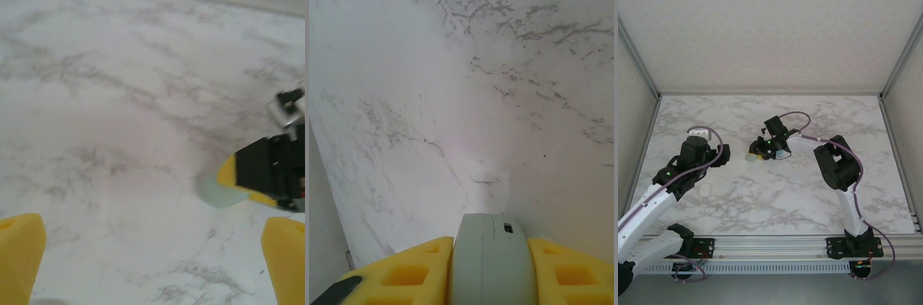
Operator: How much space is there between your fingertips and the pale mint charging case at (490, 260), in cm?
Robot: 2.1 cm
